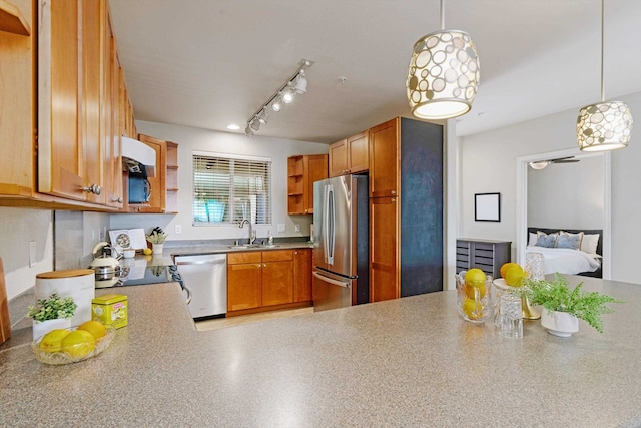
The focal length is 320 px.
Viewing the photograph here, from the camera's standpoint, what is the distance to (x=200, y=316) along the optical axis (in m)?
3.82

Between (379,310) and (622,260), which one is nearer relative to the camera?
(379,310)

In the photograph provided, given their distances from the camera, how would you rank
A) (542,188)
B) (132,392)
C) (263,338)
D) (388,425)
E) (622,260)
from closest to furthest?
(388,425), (132,392), (263,338), (622,260), (542,188)

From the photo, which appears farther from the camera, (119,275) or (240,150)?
(240,150)

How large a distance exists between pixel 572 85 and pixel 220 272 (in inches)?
165

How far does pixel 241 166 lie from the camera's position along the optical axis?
4.65 metres

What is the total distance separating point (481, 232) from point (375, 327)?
441cm

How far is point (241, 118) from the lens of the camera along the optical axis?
12.6 ft

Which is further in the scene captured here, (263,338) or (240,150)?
(240,150)

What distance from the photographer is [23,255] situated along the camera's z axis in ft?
4.41

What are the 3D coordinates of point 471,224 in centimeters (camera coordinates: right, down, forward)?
(243, 16, 510)

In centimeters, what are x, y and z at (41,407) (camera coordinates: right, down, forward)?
(-61, 42, 69)

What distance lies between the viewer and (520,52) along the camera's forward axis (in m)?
2.35

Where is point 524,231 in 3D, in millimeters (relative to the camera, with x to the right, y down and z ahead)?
(2819, 235, 4371)

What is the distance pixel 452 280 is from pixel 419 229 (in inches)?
25.4

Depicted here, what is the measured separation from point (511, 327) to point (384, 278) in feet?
6.73

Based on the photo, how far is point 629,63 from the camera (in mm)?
2584

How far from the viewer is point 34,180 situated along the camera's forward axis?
24.1 inches

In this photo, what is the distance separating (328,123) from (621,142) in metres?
2.96

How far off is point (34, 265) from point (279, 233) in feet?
11.4

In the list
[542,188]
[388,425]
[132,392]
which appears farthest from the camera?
[542,188]

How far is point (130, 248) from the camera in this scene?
360cm

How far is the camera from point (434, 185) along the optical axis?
10.5 feet
